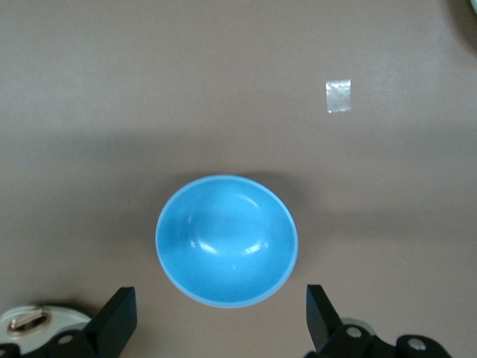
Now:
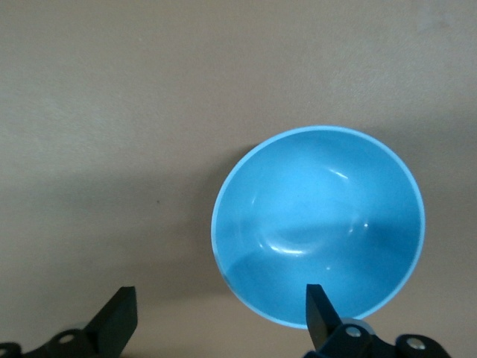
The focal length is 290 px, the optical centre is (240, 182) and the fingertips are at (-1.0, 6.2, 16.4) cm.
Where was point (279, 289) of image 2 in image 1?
[196, 275]
